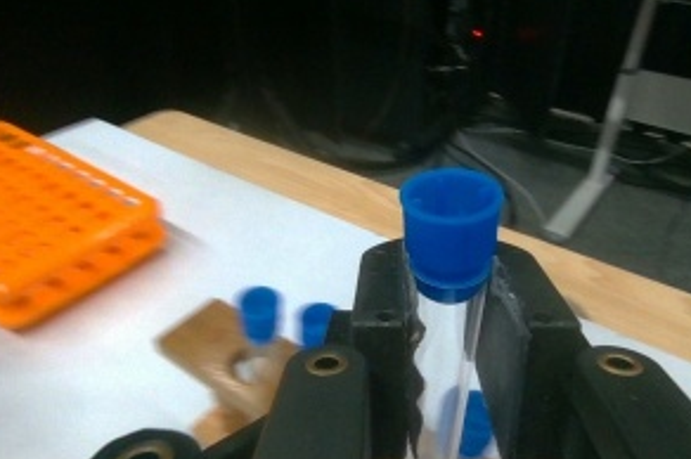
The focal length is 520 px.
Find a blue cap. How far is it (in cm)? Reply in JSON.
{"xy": [450, 197], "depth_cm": 7.3}
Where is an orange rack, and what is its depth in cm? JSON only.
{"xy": [22, 223], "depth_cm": 35.5}
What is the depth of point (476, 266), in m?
0.071
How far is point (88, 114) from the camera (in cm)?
124.6
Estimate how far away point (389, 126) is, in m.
1.644
